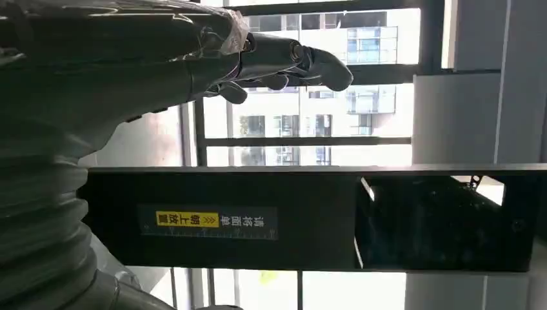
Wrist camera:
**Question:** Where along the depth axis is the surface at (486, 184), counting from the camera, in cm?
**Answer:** Approx. 34.9 centimeters

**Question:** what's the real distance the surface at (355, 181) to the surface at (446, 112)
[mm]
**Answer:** Approx. 2221 millimeters

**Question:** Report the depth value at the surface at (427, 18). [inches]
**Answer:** Approx. 88.8 inches

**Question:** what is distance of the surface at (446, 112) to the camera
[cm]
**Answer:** Approx. 217.8 centimeters

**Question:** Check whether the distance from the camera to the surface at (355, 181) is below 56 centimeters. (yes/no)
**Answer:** Yes

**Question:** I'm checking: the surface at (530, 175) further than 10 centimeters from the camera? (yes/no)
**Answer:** Yes

